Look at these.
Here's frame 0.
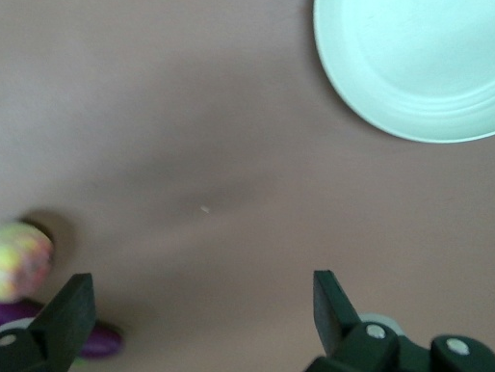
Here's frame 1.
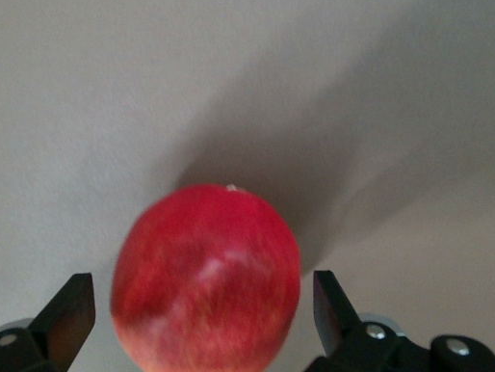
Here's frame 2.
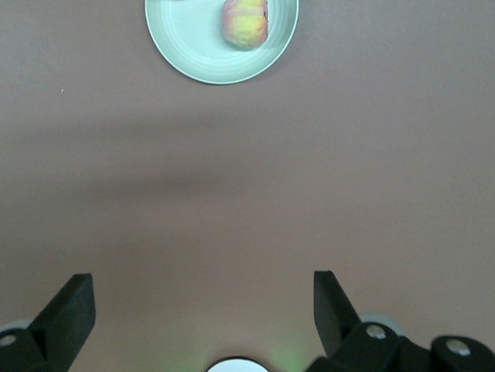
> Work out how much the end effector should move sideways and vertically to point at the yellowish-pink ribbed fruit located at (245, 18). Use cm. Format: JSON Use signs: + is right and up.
{"right_cm": 3.8, "up_cm": 18.5}
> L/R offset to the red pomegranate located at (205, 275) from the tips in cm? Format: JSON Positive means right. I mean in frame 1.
{"right_cm": 0.3}
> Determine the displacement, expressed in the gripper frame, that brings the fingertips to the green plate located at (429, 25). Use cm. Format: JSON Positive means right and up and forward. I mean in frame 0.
{"right_cm": 18.4, "up_cm": 14.1, "forward_cm": 16.8}
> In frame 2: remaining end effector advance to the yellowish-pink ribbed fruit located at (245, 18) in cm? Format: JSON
{"estimate_cm": 36.0}
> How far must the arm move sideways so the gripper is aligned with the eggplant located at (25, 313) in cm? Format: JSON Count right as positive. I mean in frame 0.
{"right_cm": -22.3}
